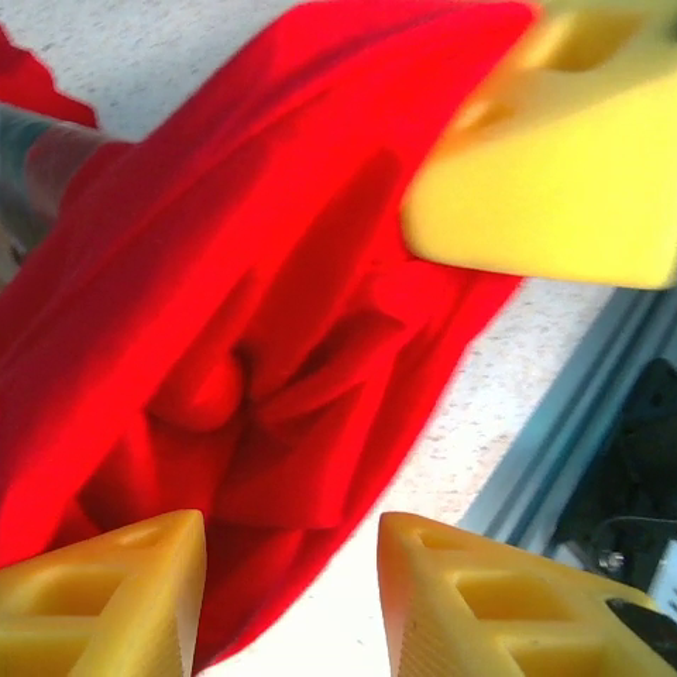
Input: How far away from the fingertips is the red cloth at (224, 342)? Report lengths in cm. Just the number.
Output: 3.5
